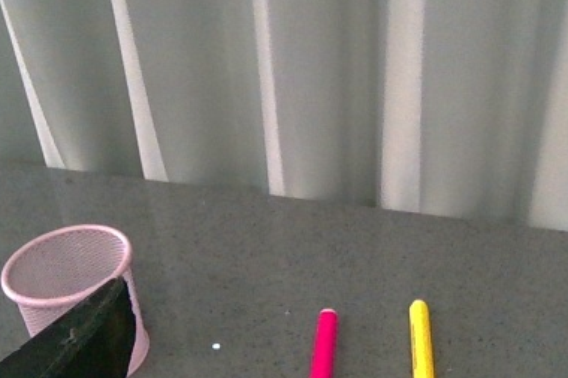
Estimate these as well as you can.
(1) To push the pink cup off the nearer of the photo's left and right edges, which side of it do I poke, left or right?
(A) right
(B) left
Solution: (A)
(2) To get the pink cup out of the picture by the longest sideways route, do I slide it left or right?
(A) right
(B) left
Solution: (A)
